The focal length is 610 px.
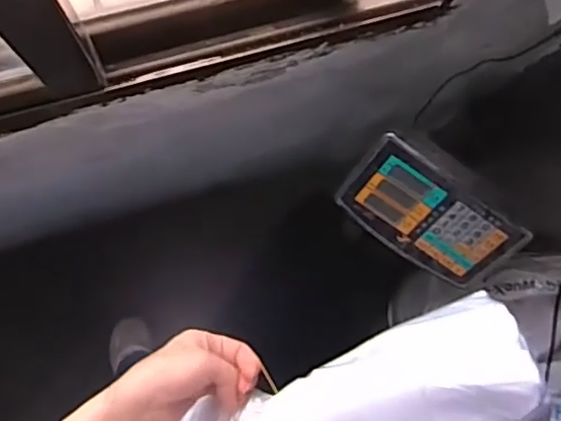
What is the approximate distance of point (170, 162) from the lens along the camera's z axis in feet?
3.69

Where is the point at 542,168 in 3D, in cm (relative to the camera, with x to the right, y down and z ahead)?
(48.4, -7.7, 112.6)

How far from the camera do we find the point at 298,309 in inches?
51.53

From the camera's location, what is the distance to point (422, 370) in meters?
0.46

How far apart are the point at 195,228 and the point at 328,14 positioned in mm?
691

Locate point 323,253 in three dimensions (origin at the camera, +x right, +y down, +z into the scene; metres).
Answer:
(0.093, 0.093, 1.299)

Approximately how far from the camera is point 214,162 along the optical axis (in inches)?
45.47

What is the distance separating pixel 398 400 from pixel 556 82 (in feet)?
2.54

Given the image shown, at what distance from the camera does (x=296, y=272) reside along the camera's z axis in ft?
4.26

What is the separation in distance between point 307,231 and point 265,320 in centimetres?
21.6

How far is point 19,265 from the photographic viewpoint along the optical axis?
1.08 meters

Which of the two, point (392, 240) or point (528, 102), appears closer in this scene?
point (392, 240)

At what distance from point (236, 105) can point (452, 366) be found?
0.73 metres

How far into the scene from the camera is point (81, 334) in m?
1.18

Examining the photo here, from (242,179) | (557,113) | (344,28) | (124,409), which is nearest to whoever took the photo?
(124,409)

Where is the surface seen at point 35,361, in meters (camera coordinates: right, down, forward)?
(-0.458, 0.283, 1.119)

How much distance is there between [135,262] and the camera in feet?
3.98

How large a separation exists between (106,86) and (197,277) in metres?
0.73

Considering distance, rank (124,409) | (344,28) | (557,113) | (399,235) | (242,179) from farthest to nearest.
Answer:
1. (242,179)
2. (557,113)
3. (399,235)
4. (344,28)
5. (124,409)

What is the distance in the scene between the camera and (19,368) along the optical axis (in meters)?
1.09

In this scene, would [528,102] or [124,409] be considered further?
[528,102]

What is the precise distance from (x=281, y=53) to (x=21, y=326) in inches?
30.02

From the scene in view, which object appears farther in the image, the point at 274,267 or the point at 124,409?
the point at 274,267
